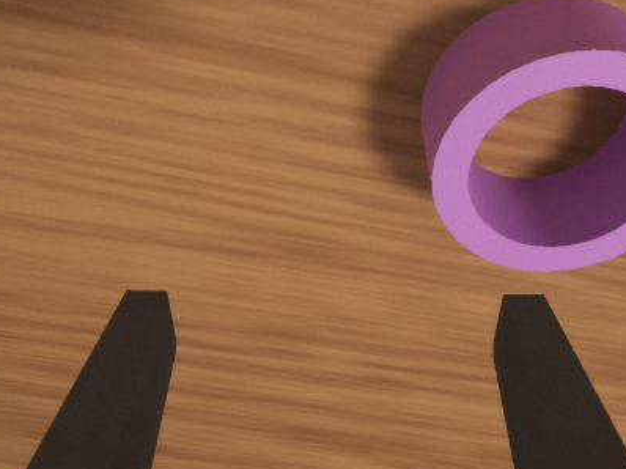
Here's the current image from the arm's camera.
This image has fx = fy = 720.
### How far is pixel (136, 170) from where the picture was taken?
roughly 33.8 cm

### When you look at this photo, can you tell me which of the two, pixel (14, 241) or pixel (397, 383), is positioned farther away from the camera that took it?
pixel (397, 383)

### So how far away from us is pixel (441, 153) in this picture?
roughly 26.9 cm

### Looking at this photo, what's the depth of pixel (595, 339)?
roughly 40.6 cm

